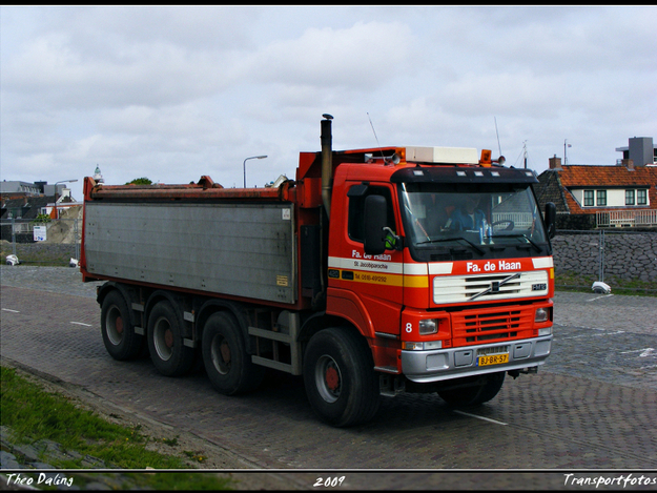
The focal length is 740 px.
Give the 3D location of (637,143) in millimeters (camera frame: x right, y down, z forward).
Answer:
(29877, -9959, 71686)

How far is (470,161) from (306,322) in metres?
2.70

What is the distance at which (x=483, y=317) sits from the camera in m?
7.88

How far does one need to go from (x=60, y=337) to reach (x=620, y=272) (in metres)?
16.6

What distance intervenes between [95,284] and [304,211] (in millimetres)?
19762

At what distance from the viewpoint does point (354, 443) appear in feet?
25.7

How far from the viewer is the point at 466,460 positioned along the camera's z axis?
7118 mm

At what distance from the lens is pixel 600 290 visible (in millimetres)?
21811

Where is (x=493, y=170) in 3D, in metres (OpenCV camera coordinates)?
(1.87, -0.86, 8.41)

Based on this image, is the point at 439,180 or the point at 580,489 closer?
the point at 580,489

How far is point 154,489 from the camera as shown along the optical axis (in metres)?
5.53

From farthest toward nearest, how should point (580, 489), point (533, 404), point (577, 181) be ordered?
1. point (577, 181)
2. point (533, 404)
3. point (580, 489)

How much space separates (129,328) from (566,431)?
24.3 ft

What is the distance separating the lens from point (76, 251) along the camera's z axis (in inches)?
1383

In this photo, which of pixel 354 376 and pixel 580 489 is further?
pixel 354 376

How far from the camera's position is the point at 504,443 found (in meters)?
7.68

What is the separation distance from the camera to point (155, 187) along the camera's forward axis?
12.3 metres

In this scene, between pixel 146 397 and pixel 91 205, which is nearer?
pixel 146 397

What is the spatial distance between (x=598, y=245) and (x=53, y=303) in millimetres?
16919

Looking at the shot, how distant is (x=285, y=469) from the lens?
697 centimetres

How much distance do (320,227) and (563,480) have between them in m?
3.99

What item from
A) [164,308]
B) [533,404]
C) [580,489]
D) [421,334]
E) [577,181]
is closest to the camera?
[580,489]

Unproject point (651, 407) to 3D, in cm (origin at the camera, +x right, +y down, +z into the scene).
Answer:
(397, 198, 913)
